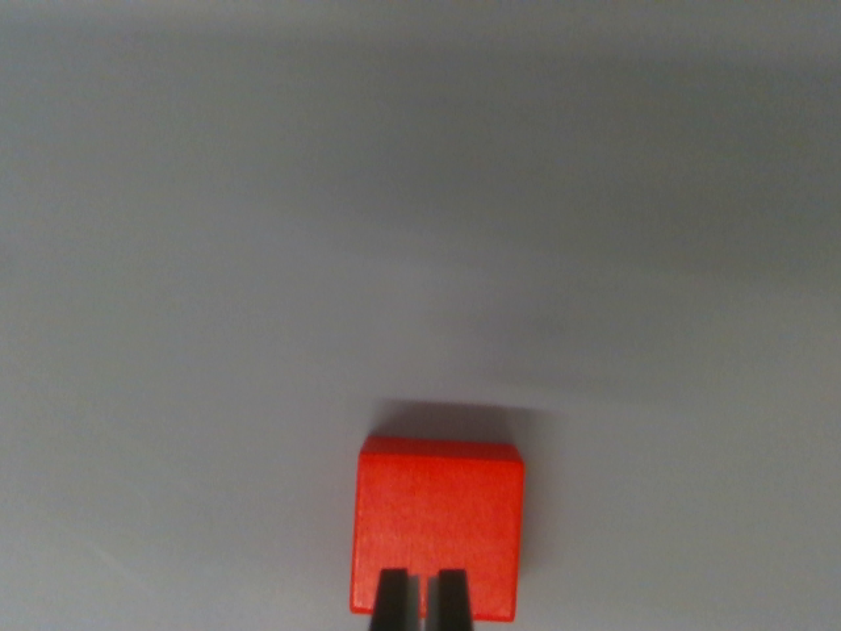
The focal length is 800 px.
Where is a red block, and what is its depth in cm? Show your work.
Pixel: (439, 502)
Edges: (355, 524), (519, 534)
Span in the image = sqrt((519 - 355)**2 + (534 - 524)**2) = 164 px
Physical span ~ 4.3 cm
Distance = focal length * physical span / span in the image = 800 * 4.3 / 164 = 21.0 cm
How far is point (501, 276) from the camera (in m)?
0.227
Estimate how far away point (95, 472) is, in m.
0.231
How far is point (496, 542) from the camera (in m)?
0.212
